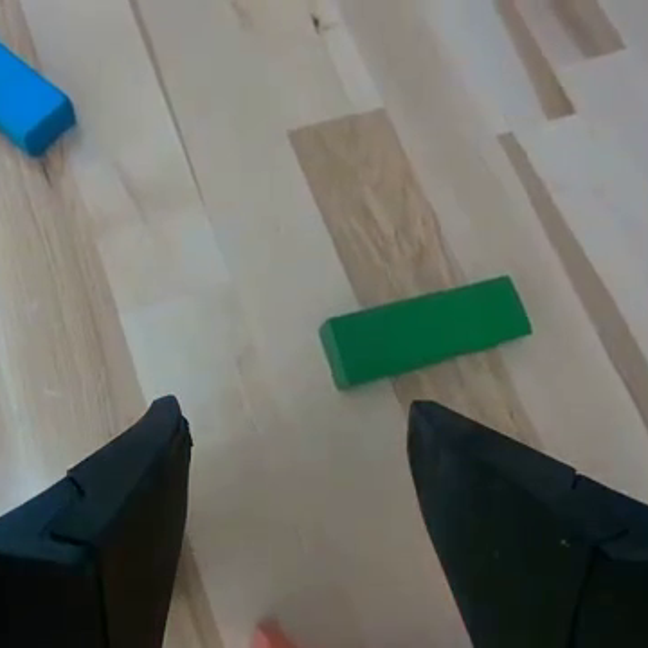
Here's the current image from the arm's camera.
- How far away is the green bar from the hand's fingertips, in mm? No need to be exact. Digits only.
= 114
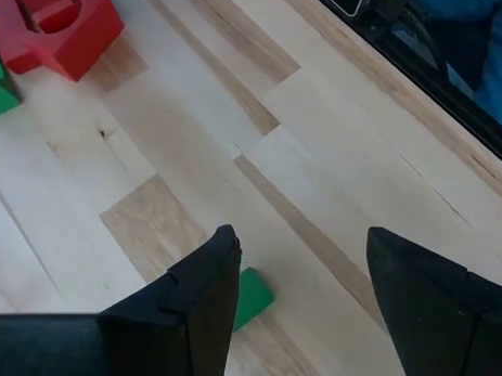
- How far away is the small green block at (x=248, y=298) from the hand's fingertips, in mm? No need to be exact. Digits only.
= 101
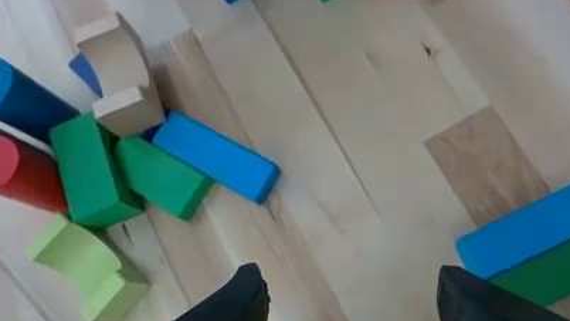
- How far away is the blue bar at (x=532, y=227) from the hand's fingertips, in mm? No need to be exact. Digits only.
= 167
